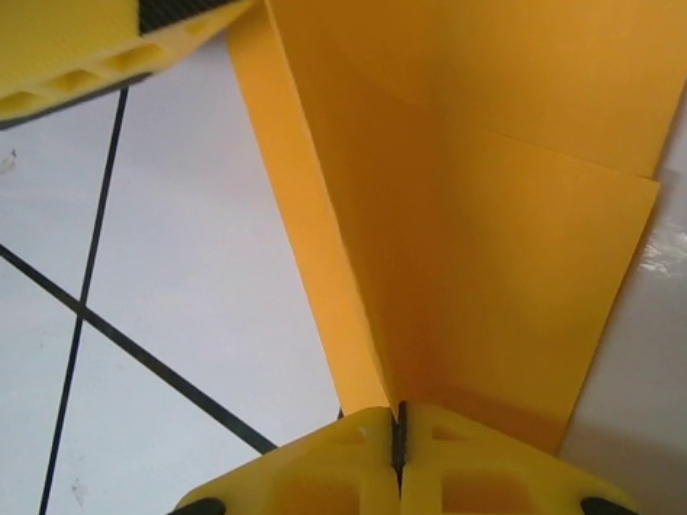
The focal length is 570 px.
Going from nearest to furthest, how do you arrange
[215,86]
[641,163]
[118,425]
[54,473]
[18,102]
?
[641,163] < [18,102] < [215,86] < [118,425] < [54,473]

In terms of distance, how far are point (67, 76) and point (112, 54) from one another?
0.056 ft

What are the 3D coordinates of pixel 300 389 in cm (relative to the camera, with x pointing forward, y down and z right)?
(12.0, 2.7, -0.9)

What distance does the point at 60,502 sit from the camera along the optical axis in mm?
182

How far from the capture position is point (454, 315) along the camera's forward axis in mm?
98

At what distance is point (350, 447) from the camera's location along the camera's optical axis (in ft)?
0.26

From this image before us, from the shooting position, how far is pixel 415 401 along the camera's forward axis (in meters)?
0.10

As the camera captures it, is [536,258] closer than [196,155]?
Yes

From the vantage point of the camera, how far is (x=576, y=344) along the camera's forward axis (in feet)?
0.28

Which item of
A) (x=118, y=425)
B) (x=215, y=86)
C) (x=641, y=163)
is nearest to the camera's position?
(x=641, y=163)

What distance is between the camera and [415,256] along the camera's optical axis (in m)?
0.10

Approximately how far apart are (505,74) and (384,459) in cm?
6.2

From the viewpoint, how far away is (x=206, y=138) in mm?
139

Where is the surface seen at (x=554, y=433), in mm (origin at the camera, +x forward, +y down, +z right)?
(88, 27, 33)

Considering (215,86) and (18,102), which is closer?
(18,102)

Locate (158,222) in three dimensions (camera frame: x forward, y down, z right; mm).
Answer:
(151, -9, -47)

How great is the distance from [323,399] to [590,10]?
8.5cm

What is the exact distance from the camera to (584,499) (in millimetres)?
61

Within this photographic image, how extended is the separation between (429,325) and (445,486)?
0.04 m

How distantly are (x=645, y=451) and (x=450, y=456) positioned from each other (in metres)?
0.03

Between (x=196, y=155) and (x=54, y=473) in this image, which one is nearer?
(x=196, y=155)

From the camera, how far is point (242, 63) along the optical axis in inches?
5.06
